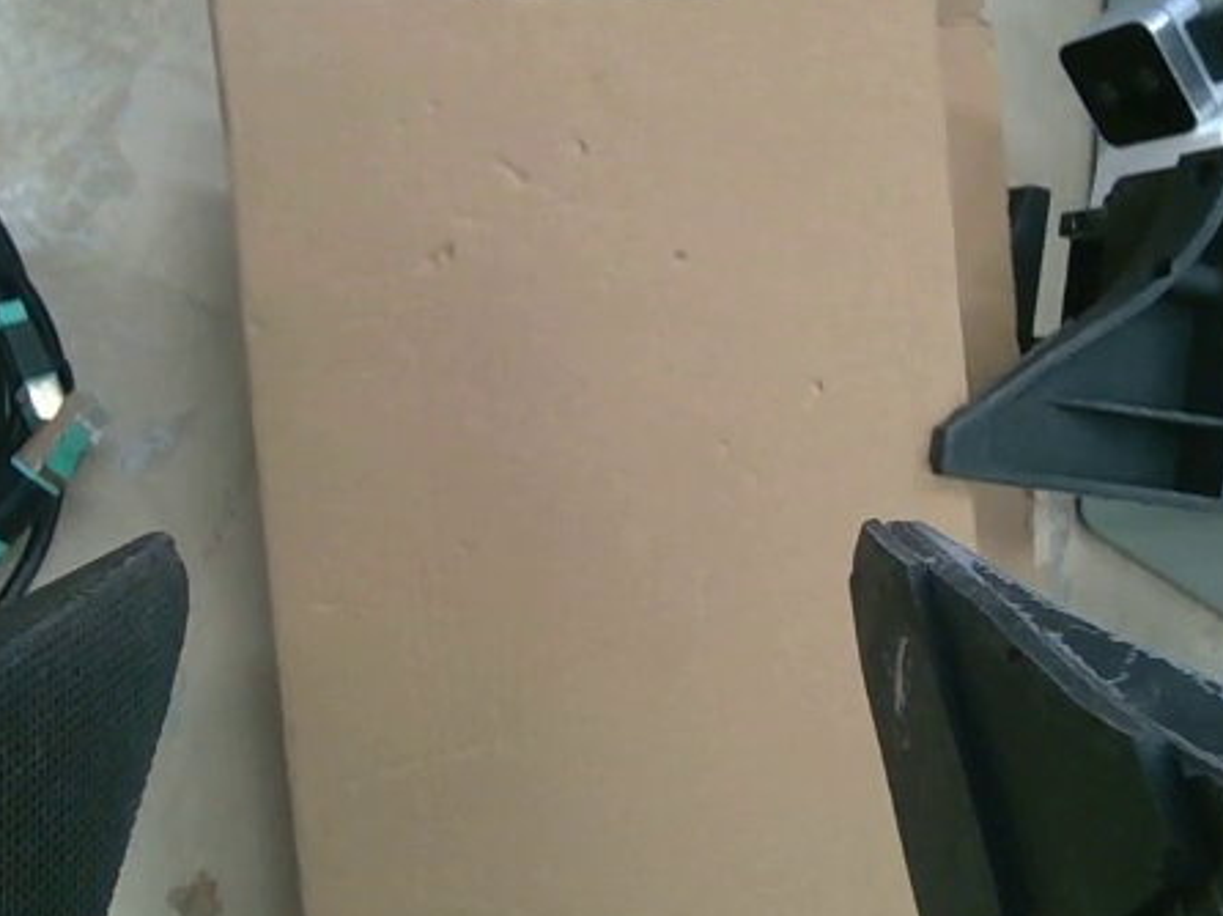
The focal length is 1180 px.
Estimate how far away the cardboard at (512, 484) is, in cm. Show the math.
Actual size ≈ 16.3 cm
Edges: (263, 504), (922, 452)
Apparent size = √((922 − 263)² + (504 − 452)²) = 661 px
Distance from the camera = focal length × actual size / apparent size = 1180 × 16.3 / 661 = 29.1 cm
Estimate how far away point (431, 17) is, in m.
0.267
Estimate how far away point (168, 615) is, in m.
0.138
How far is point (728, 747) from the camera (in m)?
0.287
